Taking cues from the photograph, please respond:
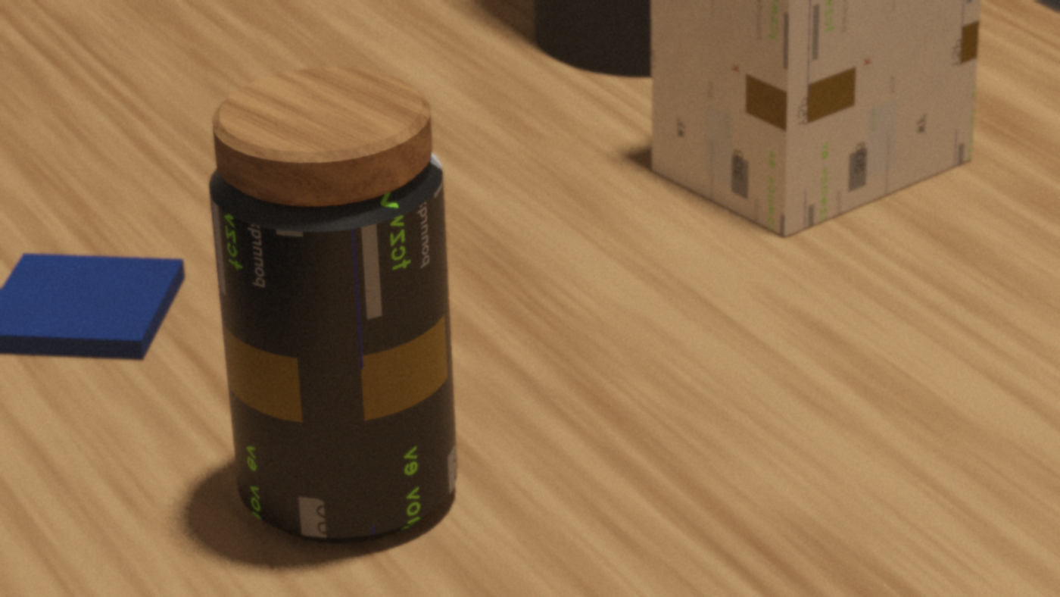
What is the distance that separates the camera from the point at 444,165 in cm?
91.4

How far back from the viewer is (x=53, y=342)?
2.632ft

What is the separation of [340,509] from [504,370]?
10.6 cm

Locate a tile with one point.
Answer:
[86, 304]

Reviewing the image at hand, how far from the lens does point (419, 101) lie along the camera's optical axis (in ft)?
2.224

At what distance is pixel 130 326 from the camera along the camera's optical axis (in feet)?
2.642

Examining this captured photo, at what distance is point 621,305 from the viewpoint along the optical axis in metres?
0.823

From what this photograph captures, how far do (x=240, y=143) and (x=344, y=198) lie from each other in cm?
3.0

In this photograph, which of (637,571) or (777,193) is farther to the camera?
(777,193)

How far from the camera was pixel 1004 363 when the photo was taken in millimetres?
785

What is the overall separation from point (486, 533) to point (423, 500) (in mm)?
20

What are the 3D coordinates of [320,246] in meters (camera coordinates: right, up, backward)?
(-0.052, 0.013, -0.661)

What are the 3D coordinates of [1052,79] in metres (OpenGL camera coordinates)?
(0.191, 0.080, -0.963)

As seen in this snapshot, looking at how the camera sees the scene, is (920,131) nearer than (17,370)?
No

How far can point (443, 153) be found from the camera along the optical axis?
3.028 feet

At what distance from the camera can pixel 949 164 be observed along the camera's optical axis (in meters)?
0.899

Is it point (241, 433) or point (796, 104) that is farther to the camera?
point (796, 104)

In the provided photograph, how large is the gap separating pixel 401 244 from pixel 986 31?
402 mm
